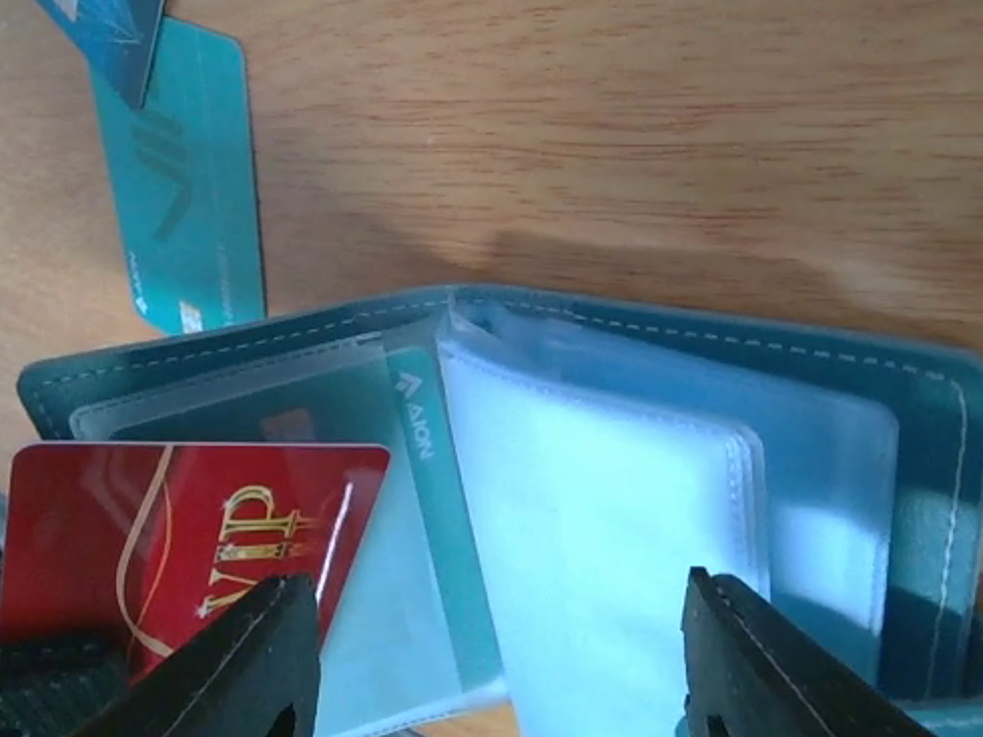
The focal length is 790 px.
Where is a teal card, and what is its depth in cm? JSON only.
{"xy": [177, 155], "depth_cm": 17.1}
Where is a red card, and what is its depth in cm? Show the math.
Position in the image: (133, 541)
Edge pixels: (5, 558), (352, 561)
Span in the image = sqrt((352 - 5)**2 + (561 - 558)**2) = 347 px
Actual span ~ 5.2 cm
Distance from the camera = focal length * actual span / span in the image = 790 * 5.2 / 347 = 11.8 cm
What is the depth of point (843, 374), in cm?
9.8
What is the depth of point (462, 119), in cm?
12.4
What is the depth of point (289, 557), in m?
0.133
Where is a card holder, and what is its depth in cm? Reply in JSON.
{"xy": [957, 673], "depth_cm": 10.1}
